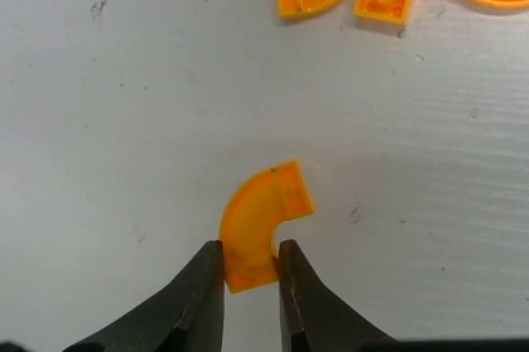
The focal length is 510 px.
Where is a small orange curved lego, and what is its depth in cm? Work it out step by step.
Pixel: (272, 198)
Opposite edges: (228, 286), (296, 160)
Size in the image = √((296 − 228)² + (286 − 160)²) = 143 px
Actual size ≈ 4.3 cm
Depth = focal length × actual size / size in the image = 510 × 4.3 / 143 = 15.3 cm
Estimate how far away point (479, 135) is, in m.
0.158
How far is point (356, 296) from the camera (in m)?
0.179
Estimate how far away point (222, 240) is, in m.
0.153
